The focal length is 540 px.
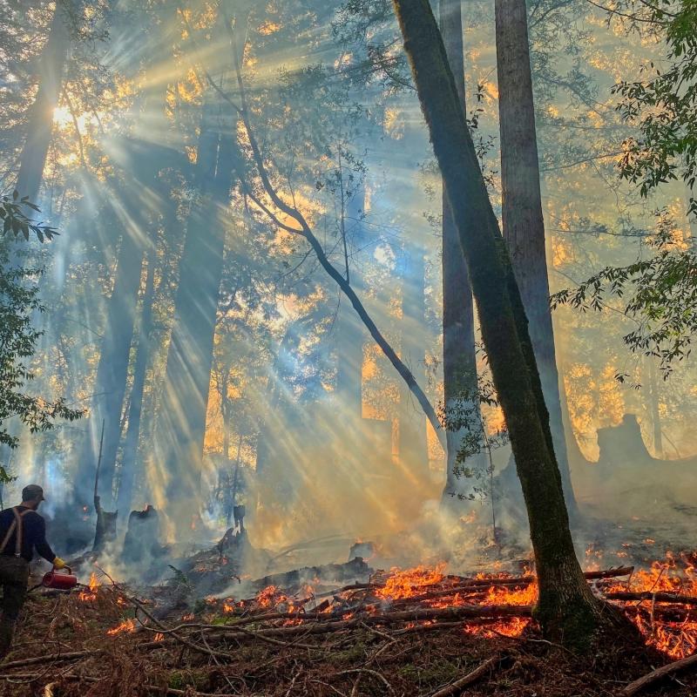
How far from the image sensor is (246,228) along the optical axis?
92.2 ft

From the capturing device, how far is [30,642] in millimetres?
6398

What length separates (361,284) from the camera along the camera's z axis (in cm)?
3734

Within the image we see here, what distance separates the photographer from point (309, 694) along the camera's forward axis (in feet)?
13.0

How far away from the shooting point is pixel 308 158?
21.6 meters

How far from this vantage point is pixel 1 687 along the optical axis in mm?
4637

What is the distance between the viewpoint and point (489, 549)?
10.4 m

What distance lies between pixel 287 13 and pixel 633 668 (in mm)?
27185

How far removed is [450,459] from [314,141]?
44.4 feet

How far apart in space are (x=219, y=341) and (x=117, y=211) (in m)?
13.1

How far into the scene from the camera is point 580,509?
12125mm

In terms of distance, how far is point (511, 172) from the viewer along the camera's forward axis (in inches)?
415

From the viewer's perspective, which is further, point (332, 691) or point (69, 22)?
point (69, 22)

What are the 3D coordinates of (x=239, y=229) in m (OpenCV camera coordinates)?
(-5.66, -6.15, 27.81)

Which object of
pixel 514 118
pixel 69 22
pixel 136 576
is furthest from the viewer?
pixel 69 22

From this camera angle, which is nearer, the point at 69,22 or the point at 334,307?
the point at 69,22

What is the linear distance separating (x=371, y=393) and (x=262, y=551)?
2782 centimetres

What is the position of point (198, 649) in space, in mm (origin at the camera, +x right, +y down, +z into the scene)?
(-1346, 2695, 4812)

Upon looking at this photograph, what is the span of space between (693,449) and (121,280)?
39797 millimetres

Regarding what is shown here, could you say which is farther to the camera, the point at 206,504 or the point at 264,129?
the point at 206,504

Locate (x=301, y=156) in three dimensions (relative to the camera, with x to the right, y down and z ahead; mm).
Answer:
(-1886, -7774, 21750)

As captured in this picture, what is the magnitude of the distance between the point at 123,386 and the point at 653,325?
71.4ft

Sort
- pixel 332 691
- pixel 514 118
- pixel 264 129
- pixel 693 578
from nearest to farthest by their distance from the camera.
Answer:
pixel 332 691
pixel 693 578
pixel 514 118
pixel 264 129
